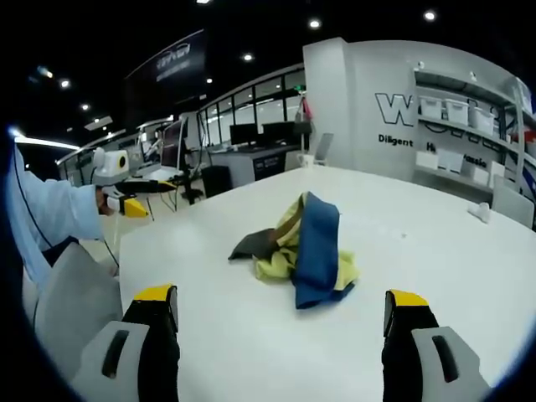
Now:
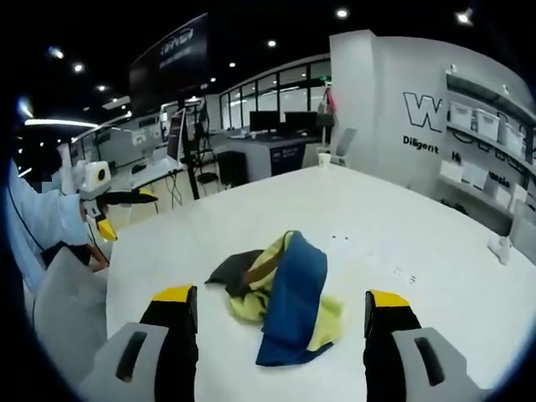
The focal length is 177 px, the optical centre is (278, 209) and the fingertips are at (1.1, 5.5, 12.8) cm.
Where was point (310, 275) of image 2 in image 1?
[328, 223]
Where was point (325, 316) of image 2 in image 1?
[343, 263]
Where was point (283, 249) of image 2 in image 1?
[302, 206]
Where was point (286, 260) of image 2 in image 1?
[307, 213]
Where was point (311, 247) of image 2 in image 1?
[325, 203]
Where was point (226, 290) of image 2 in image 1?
[253, 256]
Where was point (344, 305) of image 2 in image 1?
[353, 255]
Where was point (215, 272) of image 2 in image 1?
[236, 248]
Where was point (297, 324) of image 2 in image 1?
[324, 268]
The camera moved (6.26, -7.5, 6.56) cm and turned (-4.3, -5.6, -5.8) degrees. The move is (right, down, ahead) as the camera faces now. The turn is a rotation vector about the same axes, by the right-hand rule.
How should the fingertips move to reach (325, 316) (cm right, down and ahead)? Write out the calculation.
In image 1: (343, 263)
Lens distortion: too large to triangulate
Estimated depth ≈ 24.1 cm
Right of the camera ≈ 7.5 cm
Down from the camera ≈ 17.3 cm
Offset = (right, down, depth) - fingertips = (7.5, 17.3, 24.1) - (1.1, 5.5, 12.8) = (6.4, 11.8, 11.3) cm
Between the fingers? no
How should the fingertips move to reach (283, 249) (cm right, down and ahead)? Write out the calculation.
In image 1: (302, 206)
Lens distortion: small
Without the rotation = (302, 206) rotated by (4.3, 5.6, 5.8) degrees = (321, 196)
Parallax in y = 196 - 249 = -53 px
Pixels from centre = 196 - 209 = -13 px
Depth = (focal length * move down - pixels from centre * move ahead) / parallax = (177 * (-7.5) - (-13) * 6.56) / (-53) = (-1327.5 - (-85.28)) / (-53) = -1242.22 / (-53) = 23.4 cm
Right of the camera = (x - centre x) * depth / focal length = (283 - 278) * 23.4 / 177 = 0.7 cm
Down from the camera = (y - centre y) * depth / focal length = (249 - 209) * 23.4 / 177 = 5.3 cm
Offset = (right, down, depth) - fingertips = (0.7, 5.3, 23.4) - (1.1, 5.5, 12.8) = (-0.4, -0.2, 10.6) cm
Between the fingers? no
